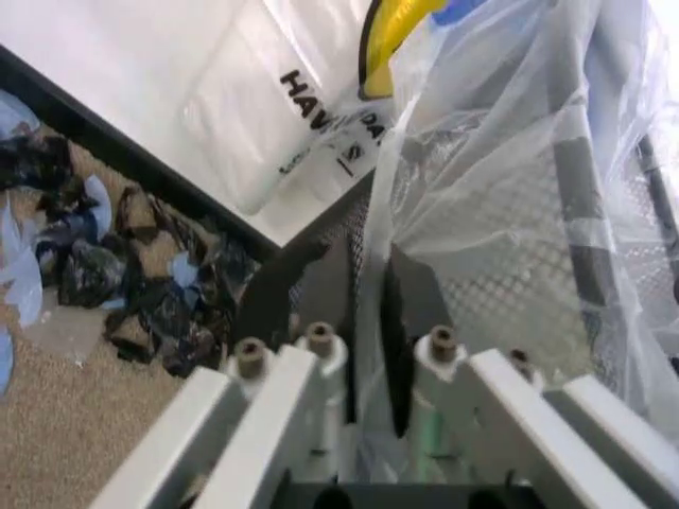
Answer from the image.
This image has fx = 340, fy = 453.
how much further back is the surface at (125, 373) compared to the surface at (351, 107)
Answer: about 113 mm
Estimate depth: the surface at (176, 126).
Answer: about 406 mm
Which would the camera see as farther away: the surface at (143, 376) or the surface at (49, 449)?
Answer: the surface at (143, 376)
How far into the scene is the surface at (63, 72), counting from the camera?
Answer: about 360 mm
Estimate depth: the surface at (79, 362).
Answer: about 363 mm
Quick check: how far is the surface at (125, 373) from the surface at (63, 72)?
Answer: about 255 mm
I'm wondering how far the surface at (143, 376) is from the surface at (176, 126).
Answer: about 228 mm
